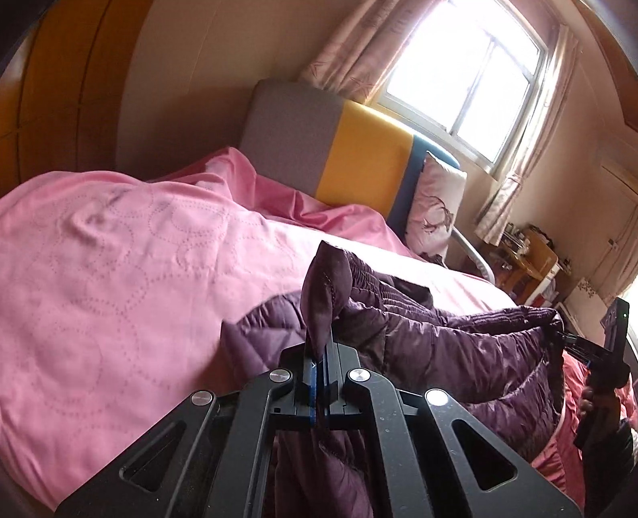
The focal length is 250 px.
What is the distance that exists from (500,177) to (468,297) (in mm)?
1647

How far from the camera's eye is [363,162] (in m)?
1.044

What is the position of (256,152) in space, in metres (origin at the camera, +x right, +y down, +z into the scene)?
(-0.256, -0.446, 0.932)

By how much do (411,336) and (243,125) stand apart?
1.032 m

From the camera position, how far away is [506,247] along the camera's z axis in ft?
5.341

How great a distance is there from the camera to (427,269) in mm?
586

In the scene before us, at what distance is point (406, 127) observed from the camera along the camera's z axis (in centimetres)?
105.9

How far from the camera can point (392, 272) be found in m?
0.507

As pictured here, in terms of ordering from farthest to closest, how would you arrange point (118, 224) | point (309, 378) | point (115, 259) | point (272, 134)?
1. point (272, 134)
2. point (118, 224)
3. point (115, 259)
4. point (309, 378)

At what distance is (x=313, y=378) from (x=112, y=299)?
0.938 feet

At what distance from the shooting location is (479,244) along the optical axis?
179.7 cm

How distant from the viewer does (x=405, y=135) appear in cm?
103.8

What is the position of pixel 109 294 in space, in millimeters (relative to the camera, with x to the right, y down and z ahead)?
(-261, 42, 221)

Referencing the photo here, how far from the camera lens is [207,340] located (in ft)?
0.776

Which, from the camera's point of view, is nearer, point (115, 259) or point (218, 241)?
point (115, 259)

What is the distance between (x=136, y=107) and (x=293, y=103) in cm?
88.9

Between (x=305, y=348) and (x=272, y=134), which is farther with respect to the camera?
(x=272, y=134)

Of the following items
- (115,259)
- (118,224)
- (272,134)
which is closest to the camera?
(115,259)

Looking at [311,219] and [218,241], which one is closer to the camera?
[218,241]

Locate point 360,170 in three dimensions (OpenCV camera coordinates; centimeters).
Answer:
(18.9, -40.3, 105.8)

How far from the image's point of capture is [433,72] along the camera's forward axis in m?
1.120

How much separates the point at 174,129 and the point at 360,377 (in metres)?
1.411

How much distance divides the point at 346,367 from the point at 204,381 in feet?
0.600
